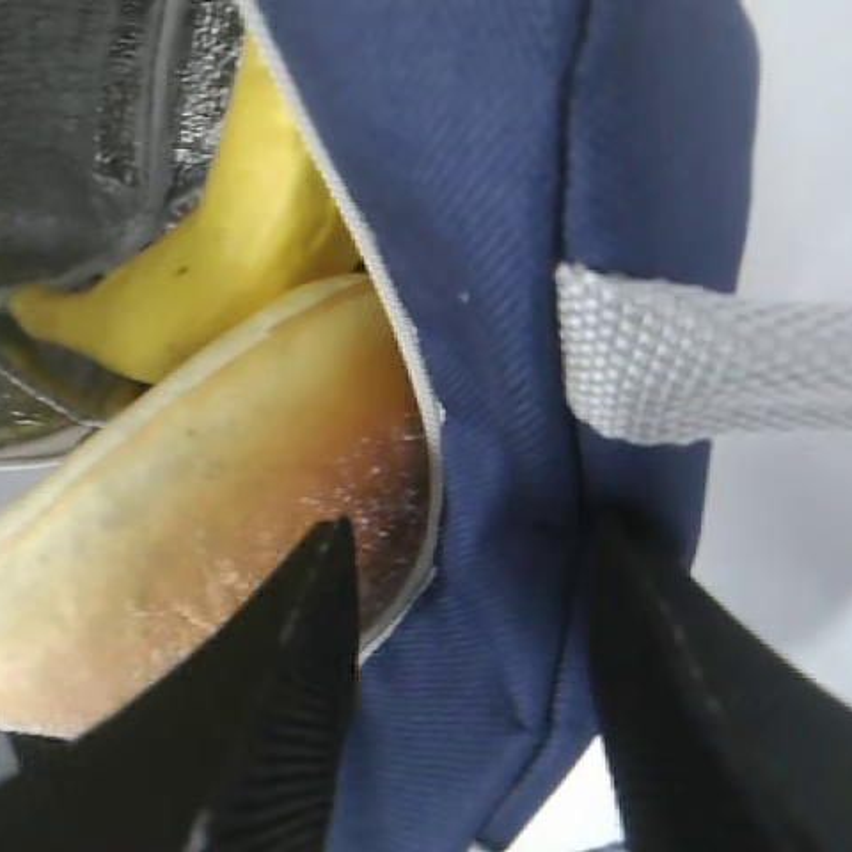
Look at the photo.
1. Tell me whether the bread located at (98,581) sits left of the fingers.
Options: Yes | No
Yes
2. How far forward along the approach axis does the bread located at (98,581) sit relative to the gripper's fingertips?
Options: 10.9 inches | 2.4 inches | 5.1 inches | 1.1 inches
1.1 inches
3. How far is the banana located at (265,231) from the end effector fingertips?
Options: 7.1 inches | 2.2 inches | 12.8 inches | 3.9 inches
3.9 inches
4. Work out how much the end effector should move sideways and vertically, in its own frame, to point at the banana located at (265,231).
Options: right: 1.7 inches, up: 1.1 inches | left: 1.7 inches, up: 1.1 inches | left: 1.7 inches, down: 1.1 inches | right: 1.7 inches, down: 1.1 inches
left: 1.7 inches, up: 1.1 inches
